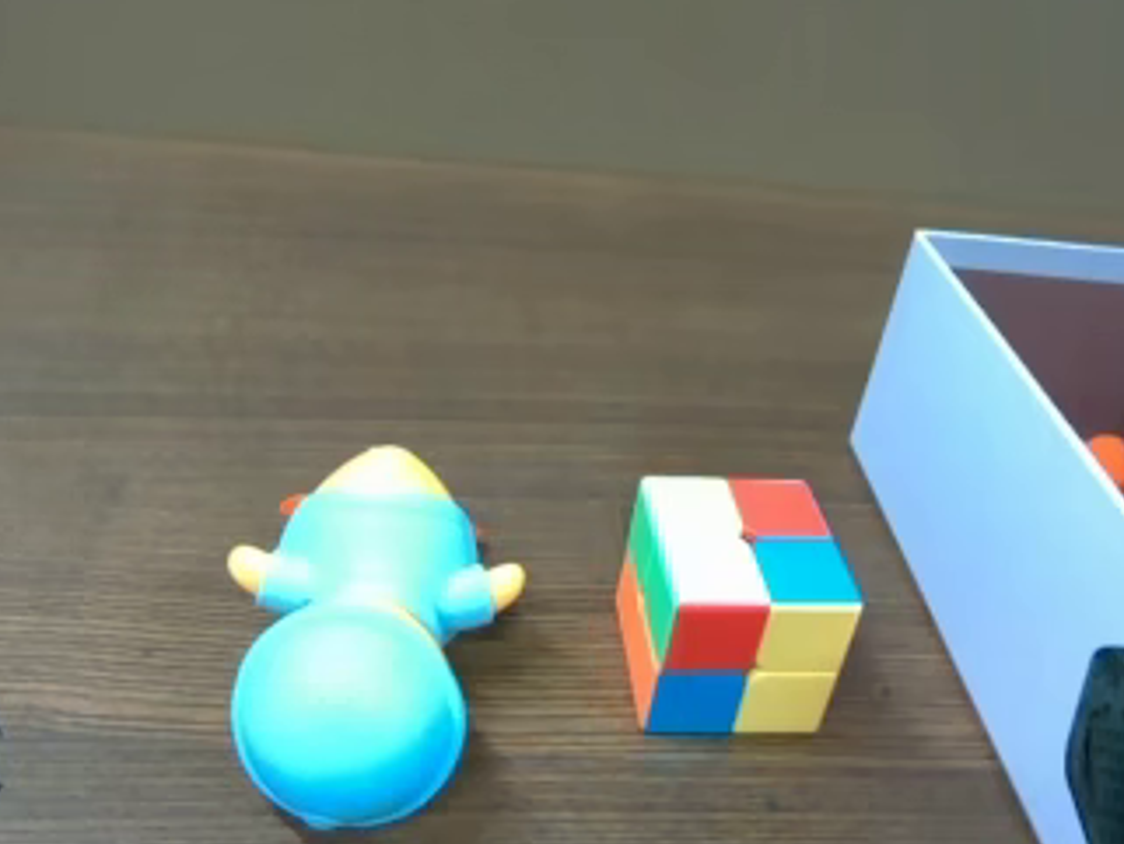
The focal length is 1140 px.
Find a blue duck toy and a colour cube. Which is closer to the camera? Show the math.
Blue duck toy: at (348, 719), depth ≈ 24.7 cm
Colour cube: at (737, 593), depth ≈ 28.1 cm
Depths: 24.7 < 28.1
Answer: blue duck toy
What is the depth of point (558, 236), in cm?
55.5
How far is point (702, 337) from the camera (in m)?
0.490
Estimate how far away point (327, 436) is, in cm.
39.9
